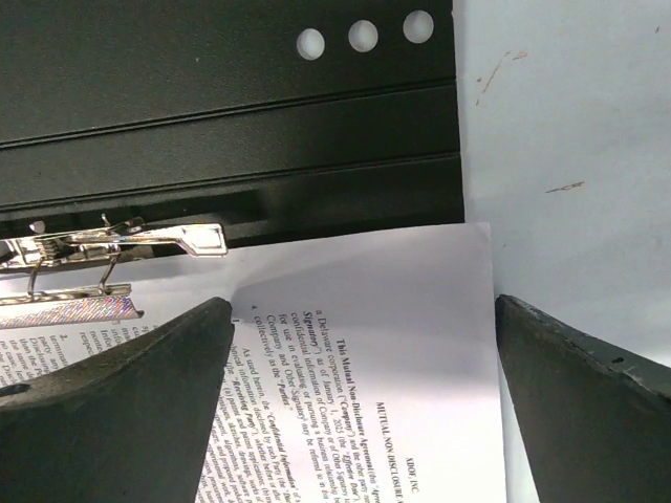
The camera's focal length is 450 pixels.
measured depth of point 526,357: 12 cm
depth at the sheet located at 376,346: 16 cm
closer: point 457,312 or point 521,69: point 521,69
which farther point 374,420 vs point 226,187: point 374,420
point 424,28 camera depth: 12 cm
